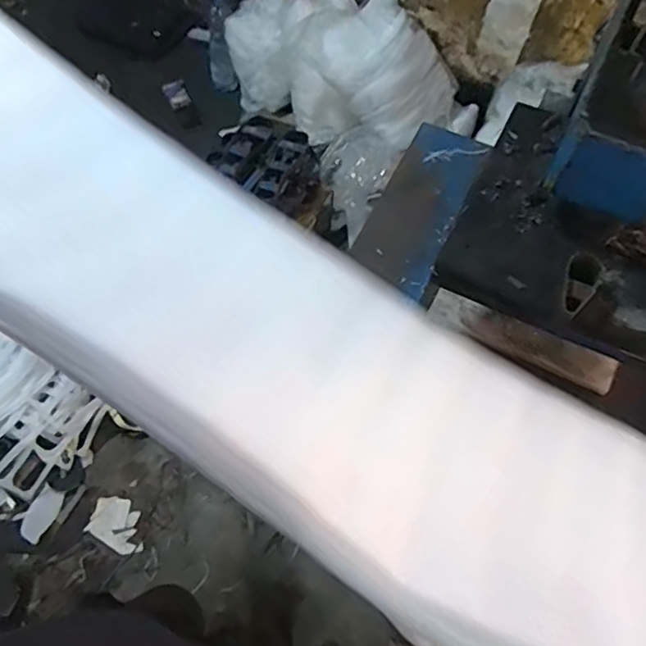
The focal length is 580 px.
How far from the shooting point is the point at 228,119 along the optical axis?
1955mm

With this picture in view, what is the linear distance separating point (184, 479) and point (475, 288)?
0.984m

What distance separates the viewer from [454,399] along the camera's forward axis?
505 mm

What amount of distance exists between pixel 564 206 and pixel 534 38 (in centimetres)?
105.4

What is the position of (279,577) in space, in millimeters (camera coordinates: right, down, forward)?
(-98, 568, 1293)

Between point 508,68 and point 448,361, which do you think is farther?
point 508,68

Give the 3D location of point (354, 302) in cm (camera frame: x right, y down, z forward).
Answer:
(2.9, -1.9, 53.9)

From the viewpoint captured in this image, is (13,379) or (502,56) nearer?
(13,379)

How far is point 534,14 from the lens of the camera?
144.2cm

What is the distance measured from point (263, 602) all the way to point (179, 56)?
6.122ft

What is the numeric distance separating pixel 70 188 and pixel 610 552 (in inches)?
20.26

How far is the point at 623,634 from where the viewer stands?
385mm

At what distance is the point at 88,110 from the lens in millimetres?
515

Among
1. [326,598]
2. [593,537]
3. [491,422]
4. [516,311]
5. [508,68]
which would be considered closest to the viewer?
[593,537]

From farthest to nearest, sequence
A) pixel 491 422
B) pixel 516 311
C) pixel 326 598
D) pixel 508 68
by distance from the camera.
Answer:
1. pixel 508 68
2. pixel 326 598
3. pixel 516 311
4. pixel 491 422

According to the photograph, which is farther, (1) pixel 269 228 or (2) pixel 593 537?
(1) pixel 269 228

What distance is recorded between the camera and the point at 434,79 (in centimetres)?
149.3

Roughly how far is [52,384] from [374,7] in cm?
120.6

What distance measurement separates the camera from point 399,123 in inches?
60.08

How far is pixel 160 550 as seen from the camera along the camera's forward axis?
4.256 ft

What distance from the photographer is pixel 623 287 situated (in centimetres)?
61.5

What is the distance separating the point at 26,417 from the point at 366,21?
4.053 feet

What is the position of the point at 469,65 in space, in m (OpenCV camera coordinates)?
(0.417, -0.733, 1.651)
